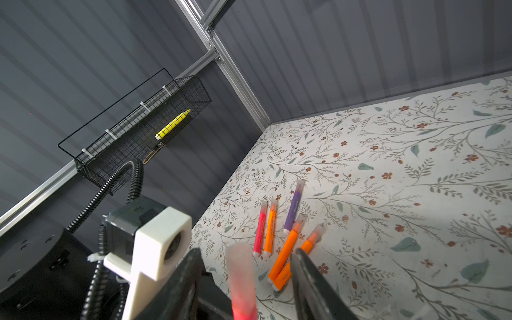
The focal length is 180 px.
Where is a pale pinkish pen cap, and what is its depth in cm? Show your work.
Position in the image: (248, 291)
Edges: (228, 283), (254, 280)
Apparent span = sqrt((254 - 228)^2 + (283 - 280)^2) = 26 px
Actual span: about 1.5 cm
Depth = focal length * actual span / apparent span = 180 * 1.5 / 26 = 10.4 cm
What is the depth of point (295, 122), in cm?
69.9
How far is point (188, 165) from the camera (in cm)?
67.2
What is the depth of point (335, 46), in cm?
49.2
